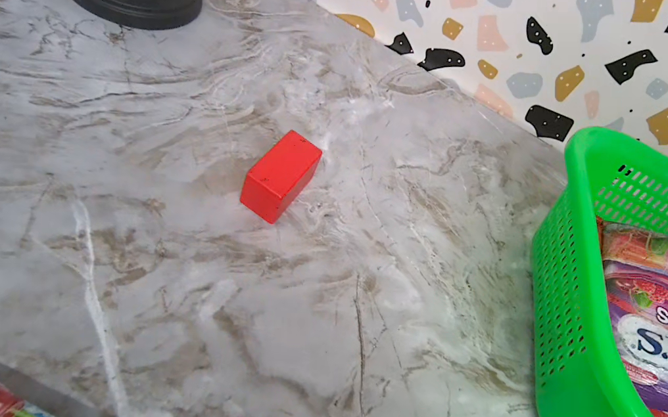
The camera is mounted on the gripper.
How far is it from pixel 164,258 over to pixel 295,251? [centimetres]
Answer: 8.1 cm
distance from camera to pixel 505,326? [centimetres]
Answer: 32.0 cm
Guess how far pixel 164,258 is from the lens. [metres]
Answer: 0.265 m
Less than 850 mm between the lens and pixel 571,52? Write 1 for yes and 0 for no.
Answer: 1
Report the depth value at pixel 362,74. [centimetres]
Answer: 44.5 cm
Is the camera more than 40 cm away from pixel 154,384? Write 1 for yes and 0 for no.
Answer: 0
